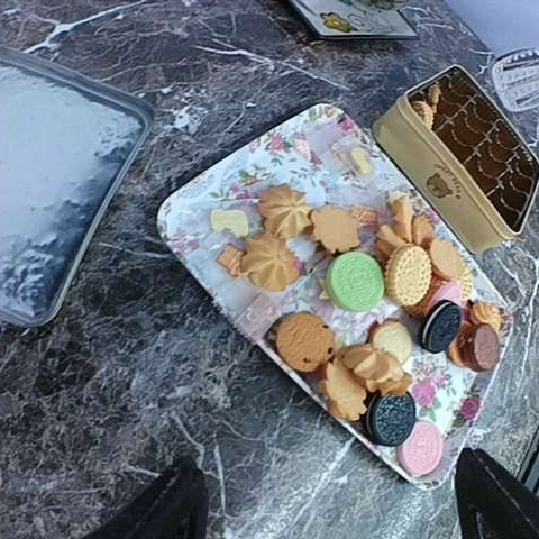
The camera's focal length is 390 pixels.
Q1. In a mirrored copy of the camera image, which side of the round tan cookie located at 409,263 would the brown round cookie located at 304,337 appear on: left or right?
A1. right

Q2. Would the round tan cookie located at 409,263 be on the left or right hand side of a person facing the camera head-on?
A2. left

